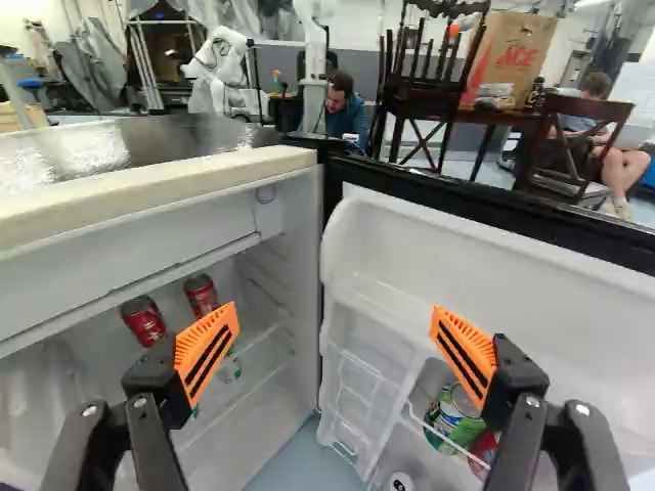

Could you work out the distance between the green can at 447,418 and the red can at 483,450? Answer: Roughly 6.3 cm.
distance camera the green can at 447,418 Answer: I'd say 32.1 cm.
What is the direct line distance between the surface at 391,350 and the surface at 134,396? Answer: About 32.3 cm, straight-line.
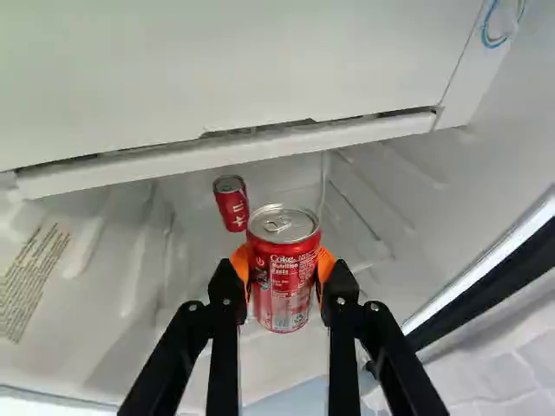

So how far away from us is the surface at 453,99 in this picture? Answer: Estimated at 18.4 cm.
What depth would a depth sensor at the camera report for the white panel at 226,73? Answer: The white panel at 226,73 sits about 11.7 cm away.
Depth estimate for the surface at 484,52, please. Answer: I'd estimate 15.9 cm.
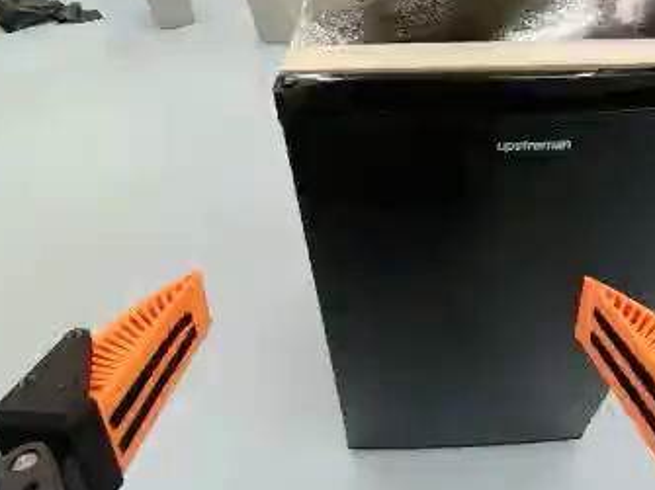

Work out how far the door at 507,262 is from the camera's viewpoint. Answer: It's about 54.0 cm away.
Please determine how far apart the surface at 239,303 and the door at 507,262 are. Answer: About 83.7 cm, straight-line.
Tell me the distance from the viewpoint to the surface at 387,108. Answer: Approximately 40.4 cm.
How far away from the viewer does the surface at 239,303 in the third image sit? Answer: The depth is 124.9 cm.
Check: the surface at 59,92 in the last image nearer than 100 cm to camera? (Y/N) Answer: N
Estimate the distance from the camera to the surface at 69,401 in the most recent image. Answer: Roughly 12.8 cm.
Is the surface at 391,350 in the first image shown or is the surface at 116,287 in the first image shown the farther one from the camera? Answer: the surface at 391,350 in the first image shown
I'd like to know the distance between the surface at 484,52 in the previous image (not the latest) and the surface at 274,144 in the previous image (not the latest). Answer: Roughly 18.6 cm in a straight line.
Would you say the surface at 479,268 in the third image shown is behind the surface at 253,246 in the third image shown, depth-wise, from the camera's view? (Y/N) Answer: N
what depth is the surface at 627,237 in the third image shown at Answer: Close to 49.4 cm.
